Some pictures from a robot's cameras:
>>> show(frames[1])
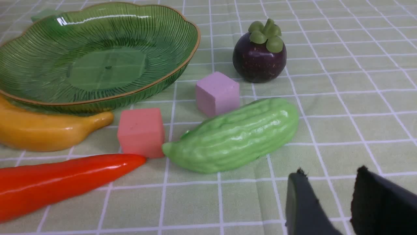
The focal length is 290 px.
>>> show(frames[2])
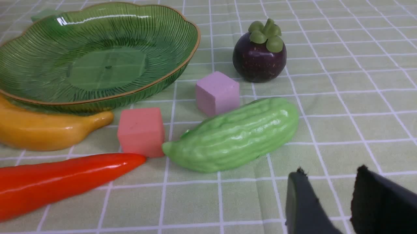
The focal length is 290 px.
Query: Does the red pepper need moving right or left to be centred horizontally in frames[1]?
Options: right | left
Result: right
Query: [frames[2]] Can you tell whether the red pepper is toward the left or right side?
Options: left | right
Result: left
